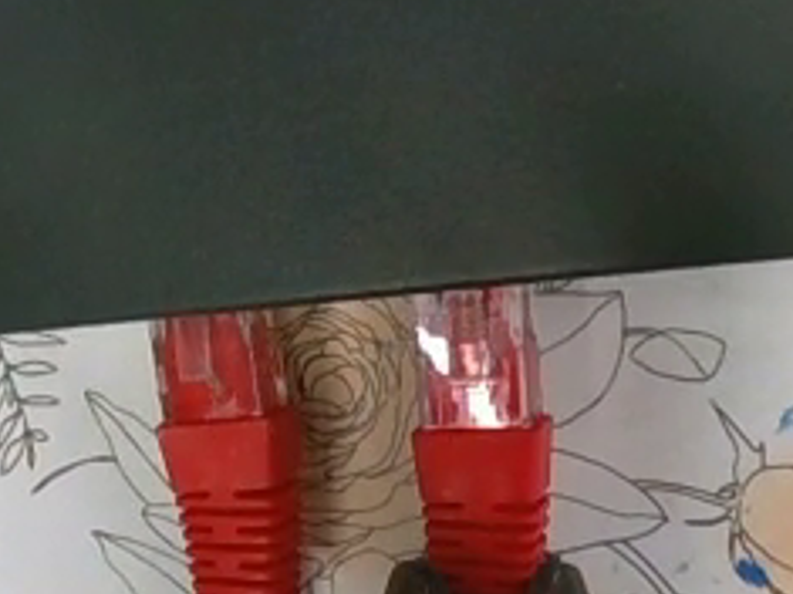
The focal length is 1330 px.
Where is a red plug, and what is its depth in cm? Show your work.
Pixel: (227, 437)
Edge pixels: (190, 547), (298, 521)
Size in pixels = √((298 − 190)² + (547 − 521)²) = 111 px
Actual size ≈ 1.2 cm
Depth = focal length × actual size ÷ size in pixels = 1330 × 1.2 ÷ 111 = 14.4 cm
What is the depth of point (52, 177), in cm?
12.8
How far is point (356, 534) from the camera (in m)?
0.16
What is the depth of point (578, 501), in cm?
15.0
